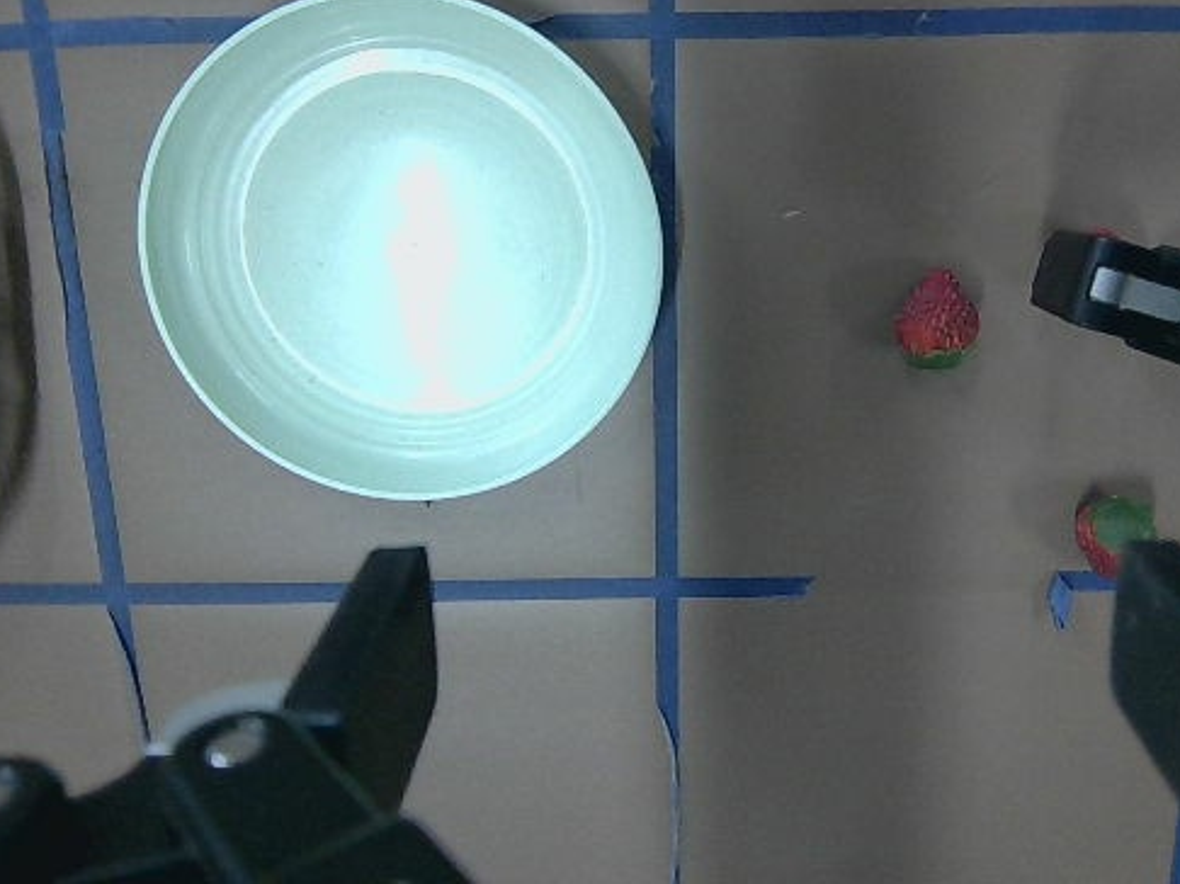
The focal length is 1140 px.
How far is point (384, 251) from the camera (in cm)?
44.8
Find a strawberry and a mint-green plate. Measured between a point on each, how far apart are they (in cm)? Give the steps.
Strawberry: pixel (938, 324), depth ≈ 43.6 cm
Mint-green plate: pixel (404, 265), depth ≈ 45.0 cm
Offset in the image plane ≈ 21.0 cm
Depth offset = 45.0 - 43.6 = 1.4 cm
Straight-line distance = √(offset in the image plane² + depth offset²) = √(21.0² + 1.4²) = 21.0 cm
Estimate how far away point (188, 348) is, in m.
0.439
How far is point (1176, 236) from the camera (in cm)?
45.4
